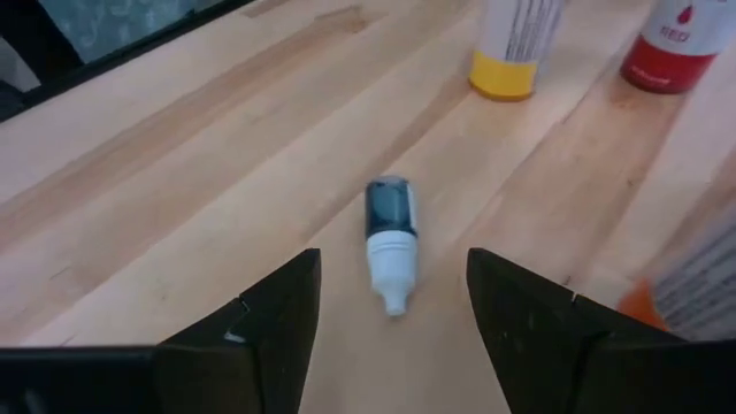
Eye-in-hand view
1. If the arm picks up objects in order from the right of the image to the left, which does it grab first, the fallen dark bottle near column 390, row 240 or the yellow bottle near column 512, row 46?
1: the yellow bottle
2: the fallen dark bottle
1
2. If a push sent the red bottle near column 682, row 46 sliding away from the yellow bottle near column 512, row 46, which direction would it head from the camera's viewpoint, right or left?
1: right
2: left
1
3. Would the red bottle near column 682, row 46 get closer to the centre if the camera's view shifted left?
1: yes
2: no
2
